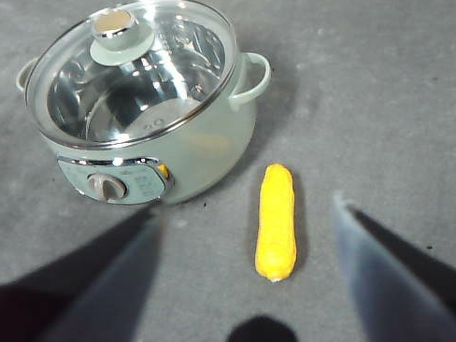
By true physical size, the smaller of the pot at (140, 103) and the yellow corn at (275, 248) is the yellow corn.
If the robot picked up the yellow corn at (275, 248), it would carry it to the knob at (106, 187) by moving it to the left in the frame.
The displacement taking the pot at (140, 103) to the lid at (176, 70), expressed in the camera's left/right, up/down and forward/back, is 2.1 inches right, 1.7 inches up and 0.9 inches back.
The vertical direction in the picture that takes the yellow corn at (275, 248) to the knob at (106, 187) is up.
